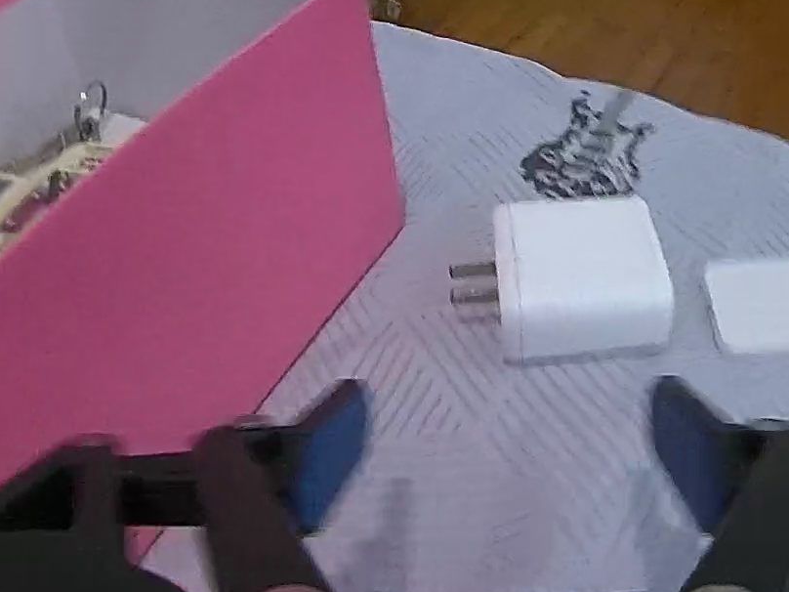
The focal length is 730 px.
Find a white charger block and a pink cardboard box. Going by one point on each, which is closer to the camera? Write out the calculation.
White charger block: pixel (582, 266), depth ≈ 23.0 cm
Pink cardboard box: pixel (170, 288), depth ≈ 17.4 cm
Compare the depths: 17.4 < 23.0
Closer to the camera: pink cardboard box
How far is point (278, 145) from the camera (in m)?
0.199
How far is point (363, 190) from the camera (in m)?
0.245
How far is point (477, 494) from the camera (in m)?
0.205
